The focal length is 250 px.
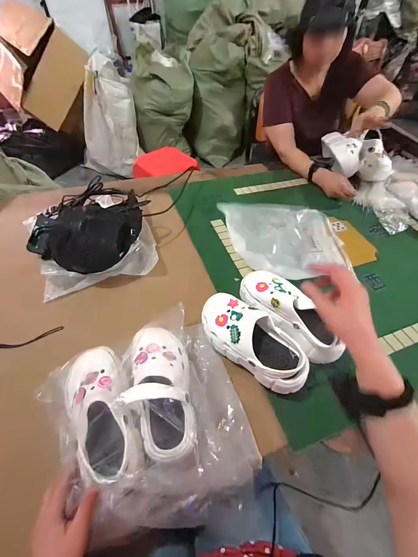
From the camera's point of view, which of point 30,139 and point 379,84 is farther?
point 30,139

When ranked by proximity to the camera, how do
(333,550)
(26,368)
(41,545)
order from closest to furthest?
(41,545) → (26,368) → (333,550)

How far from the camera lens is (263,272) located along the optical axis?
0.630 metres

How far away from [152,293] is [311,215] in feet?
1.918

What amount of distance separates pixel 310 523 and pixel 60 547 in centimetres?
110.3

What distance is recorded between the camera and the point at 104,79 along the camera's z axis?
1716mm

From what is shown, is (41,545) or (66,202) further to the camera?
(66,202)

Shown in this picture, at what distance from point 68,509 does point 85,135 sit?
93.12 inches

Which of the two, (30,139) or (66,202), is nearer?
(66,202)

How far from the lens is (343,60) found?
1010 mm

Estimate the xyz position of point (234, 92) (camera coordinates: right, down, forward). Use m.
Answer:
(0.234, -1.710, 2.333)

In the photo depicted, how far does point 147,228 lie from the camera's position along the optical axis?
772 millimetres

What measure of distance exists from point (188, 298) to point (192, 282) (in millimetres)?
56

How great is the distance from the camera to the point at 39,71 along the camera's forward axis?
173.0cm

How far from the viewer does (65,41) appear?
1.719 m

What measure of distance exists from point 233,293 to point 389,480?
429mm

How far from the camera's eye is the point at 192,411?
450 millimetres

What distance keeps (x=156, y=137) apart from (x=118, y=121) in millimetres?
319

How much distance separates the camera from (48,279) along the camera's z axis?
629 millimetres

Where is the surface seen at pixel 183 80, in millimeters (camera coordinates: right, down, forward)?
(-191, -1487, 1904)

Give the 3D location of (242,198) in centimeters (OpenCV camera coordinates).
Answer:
(12.3, -29.7, 94.4)

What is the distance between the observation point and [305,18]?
0.947 m

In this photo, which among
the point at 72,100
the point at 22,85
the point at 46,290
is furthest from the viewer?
the point at 72,100
